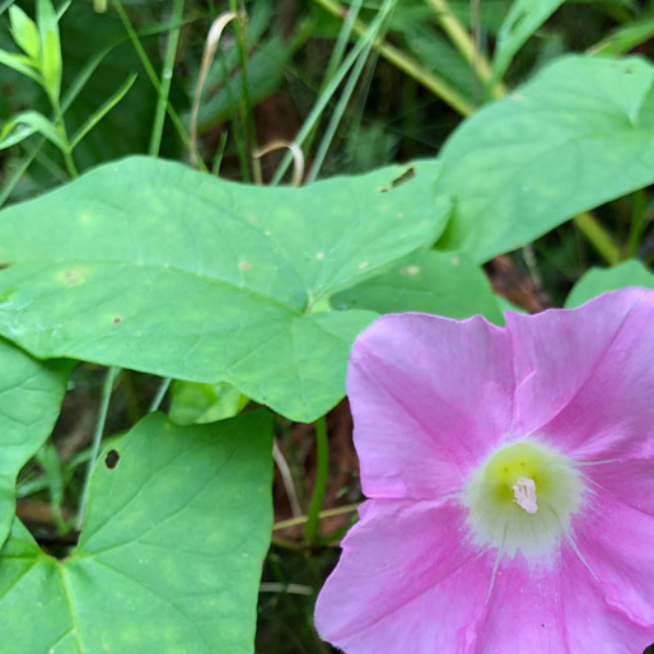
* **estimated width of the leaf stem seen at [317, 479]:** 0.2 centimeters
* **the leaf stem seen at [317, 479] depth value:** 20.3 centimeters
